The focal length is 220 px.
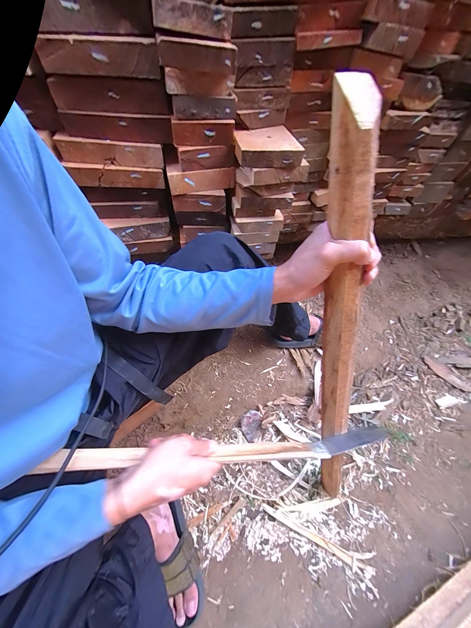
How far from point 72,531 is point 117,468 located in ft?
0.237

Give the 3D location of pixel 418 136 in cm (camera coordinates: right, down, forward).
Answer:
(47.3, -45.9, 57.8)

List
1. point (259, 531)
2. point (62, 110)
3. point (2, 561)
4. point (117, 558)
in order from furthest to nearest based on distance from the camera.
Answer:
point (259, 531) > point (62, 110) > point (117, 558) > point (2, 561)

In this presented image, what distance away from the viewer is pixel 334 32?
39.9 centimetres

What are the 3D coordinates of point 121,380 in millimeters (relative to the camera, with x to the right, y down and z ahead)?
(-191, 111, 375)

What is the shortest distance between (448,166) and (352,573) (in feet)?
3.671

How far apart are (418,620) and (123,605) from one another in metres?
0.472

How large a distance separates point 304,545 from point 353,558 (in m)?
0.102

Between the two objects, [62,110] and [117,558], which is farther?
[62,110]

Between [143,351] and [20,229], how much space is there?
0.829 ft

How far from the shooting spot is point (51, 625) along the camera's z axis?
239 millimetres

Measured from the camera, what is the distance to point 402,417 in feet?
2.409

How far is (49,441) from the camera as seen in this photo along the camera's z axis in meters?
0.251

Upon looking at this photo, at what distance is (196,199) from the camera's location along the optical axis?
20.30 inches

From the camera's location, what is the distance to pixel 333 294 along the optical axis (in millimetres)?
301

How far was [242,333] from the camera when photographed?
78.1 cm

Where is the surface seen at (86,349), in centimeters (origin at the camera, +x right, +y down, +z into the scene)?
(-19.8, 4.8, 29.8)

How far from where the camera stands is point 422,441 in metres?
0.685

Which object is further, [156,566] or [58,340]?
[156,566]

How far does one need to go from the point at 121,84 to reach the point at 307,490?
0.979 metres

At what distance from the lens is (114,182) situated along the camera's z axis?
0.498 m

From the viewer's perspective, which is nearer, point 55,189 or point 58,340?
point 55,189

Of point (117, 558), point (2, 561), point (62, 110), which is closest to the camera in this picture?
point (2, 561)
